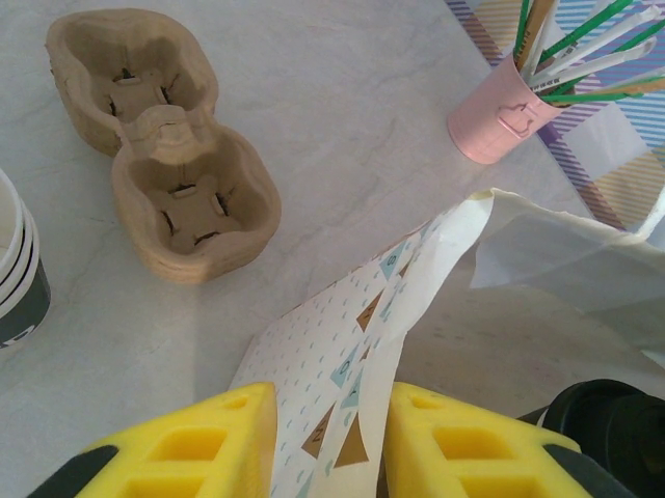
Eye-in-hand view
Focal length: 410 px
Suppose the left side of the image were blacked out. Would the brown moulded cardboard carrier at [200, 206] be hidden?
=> Yes
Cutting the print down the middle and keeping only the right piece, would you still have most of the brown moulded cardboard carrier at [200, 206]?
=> No
